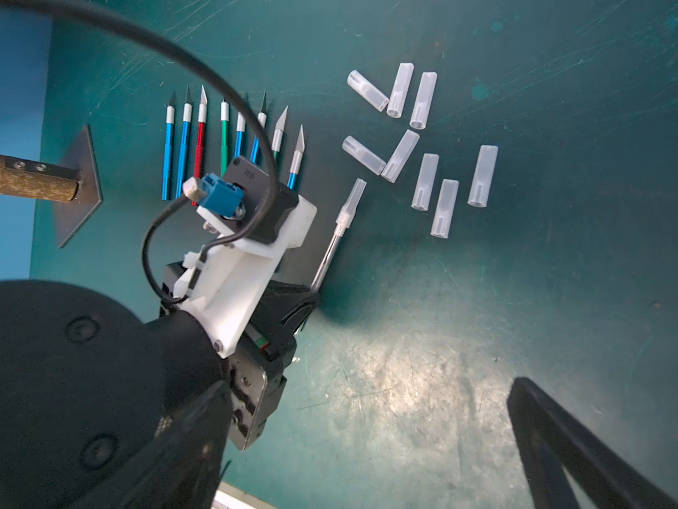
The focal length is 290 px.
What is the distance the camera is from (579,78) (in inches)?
6.61

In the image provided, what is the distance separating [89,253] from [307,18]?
46.3cm

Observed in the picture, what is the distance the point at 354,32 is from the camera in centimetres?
25.3

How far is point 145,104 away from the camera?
0.423m

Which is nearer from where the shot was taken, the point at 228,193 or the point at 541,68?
the point at 228,193

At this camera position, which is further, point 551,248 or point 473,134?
point 473,134

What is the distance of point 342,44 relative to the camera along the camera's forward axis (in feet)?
0.853

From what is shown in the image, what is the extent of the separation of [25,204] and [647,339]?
89.4cm

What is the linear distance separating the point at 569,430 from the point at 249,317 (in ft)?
0.470

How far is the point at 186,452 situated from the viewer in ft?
0.266

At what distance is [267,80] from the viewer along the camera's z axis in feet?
1.002

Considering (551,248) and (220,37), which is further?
(220,37)

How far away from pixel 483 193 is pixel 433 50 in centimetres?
11.8

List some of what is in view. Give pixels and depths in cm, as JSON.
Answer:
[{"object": "cap", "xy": [351, 197], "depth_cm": 24.6}]

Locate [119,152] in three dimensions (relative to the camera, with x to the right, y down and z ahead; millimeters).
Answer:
(-325, -144, 451)

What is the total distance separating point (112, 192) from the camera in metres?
0.455

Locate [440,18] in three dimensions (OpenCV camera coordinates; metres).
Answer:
(0.082, -0.177, 0.214)

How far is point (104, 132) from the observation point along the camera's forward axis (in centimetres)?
47.6
